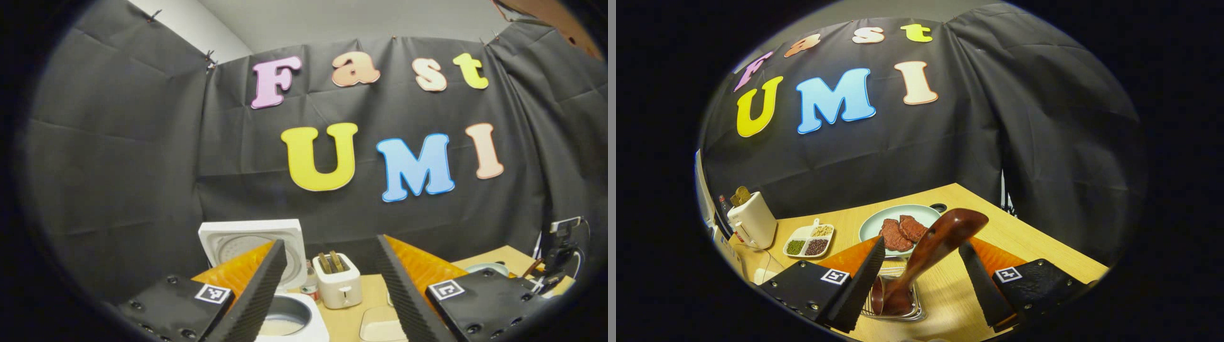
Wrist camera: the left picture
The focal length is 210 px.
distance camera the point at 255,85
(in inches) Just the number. 41.8
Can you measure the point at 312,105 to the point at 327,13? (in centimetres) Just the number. 202.6
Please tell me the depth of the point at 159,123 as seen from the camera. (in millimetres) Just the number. 803
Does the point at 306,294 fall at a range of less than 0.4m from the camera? no
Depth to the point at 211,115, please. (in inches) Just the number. 43.0
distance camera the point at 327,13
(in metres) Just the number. 1.769
